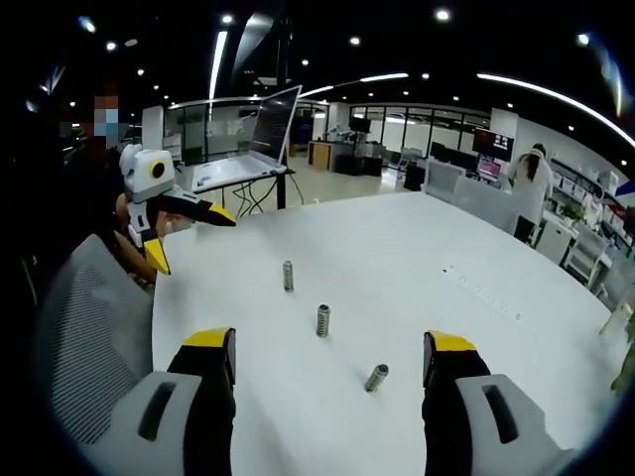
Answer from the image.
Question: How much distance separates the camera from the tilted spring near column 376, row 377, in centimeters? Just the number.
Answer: 18.4

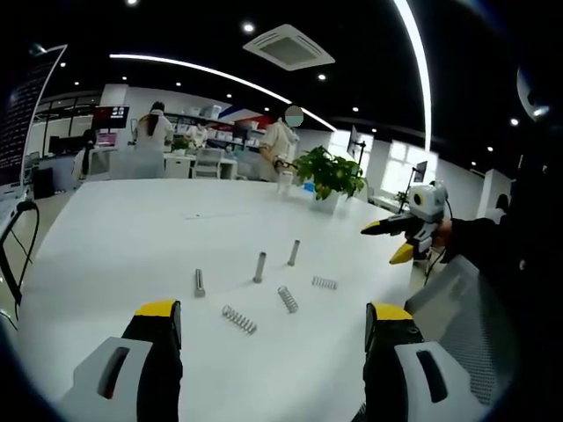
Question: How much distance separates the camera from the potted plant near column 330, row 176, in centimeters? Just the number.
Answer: 86.4

